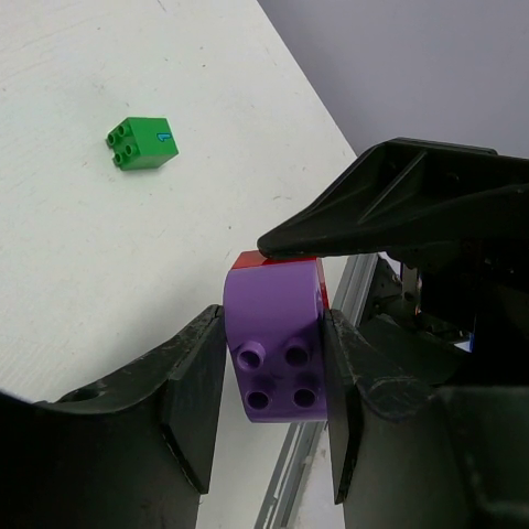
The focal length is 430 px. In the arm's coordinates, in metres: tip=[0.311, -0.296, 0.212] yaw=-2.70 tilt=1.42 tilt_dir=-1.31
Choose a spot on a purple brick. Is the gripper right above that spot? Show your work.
Purple brick: pixel (272, 300)
Going straight down, the gripper lands at: (274, 317)
Gap right in the picture ≈ -0.005 m
Gap up in the picture ≈ 0.003 m
Picture right, in the arm's axes = (cos(yaw), sin(yaw)) = (cos(-2.70), sin(-2.70)) = (-0.904, -0.427)
Picture up, in the arm's axes = (-sin(yaw), cos(yaw)) = (0.427, -0.904)
Move = gap right × picture right + gap up × picture up = -0.005 × (-0.904, -0.427) + 0.003 × (0.427, -0.904) = (0.006, -0.001) m
Goal = tip + move = (0.311, -0.296) + (0.006, -0.001) = (0.317, -0.297) m
Length of the move = √(0.006² + (-0.001)²) = 0.006 m
Lined up (within 0.02 m)? 0.006 < 0.02, so yes
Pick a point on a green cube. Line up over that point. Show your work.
Green cube: pixel (142, 143)
Going straight down, the gripper lands at: (274, 317)
Gap right in the picture ≈ 0.018 m, after correcting for the viewing angle (in raw pixels, the point is left of the landing spot)
Gap up in the picture ≈ 0.185 m
Picture right, in the arm's axes = (cos(yaw), sin(yaw)) = (cos(-2.70), sin(-2.70)) = (-0.904, -0.427)
Picture up, in the arm's axes = (-sin(yaw), cos(yaw)) = (0.427, -0.904)
Move = gap right × picture right + gap up × picture up = 0.018 × (-0.904, -0.427) + 0.185 × (0.427, -0.904) = (0.063, -0.175) m
Goal = tip + move = (0.311, -0.296) + (0.063, -0.175) = (0.374, -0.471) m
Length of the move = √(0.063² + (-0.175)²) = 0.186 m
Lined up already (within 0.02 m)? 0.186 ≥ 0.02, so no
